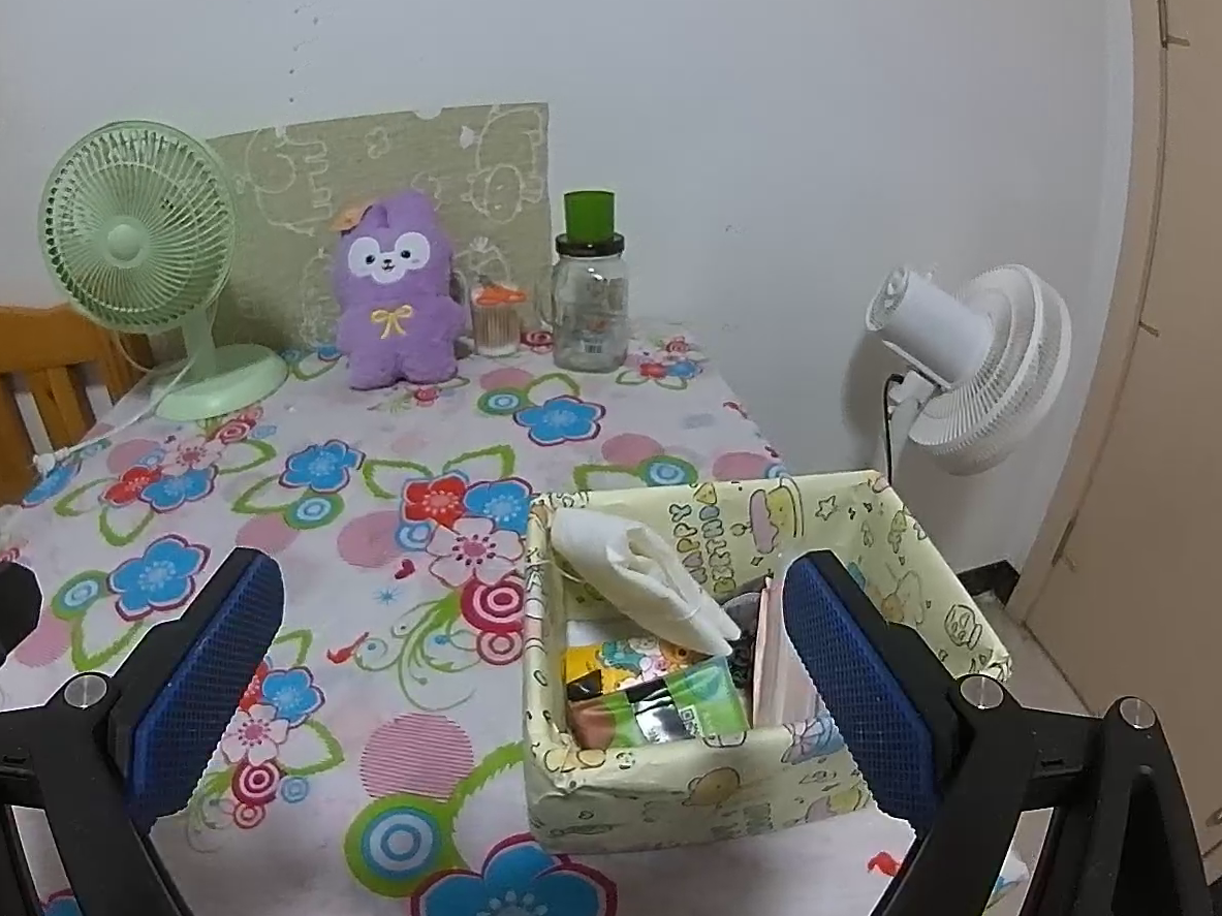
If I pad the canvas so the purple plush toy near (401, 320) ends up centred, which side needs the extra padding, left or right?
left
If I flick the white fan near (987, 353) sideways toward whichever left-or-right border of the image is closest, does it go left or right?
right
Suppose the purple plush toy near (401, 320) stays put and the white fan near (987, 353) is blown away from it. Would the white fan near (987, 353) drift to the right in the photo?
yes
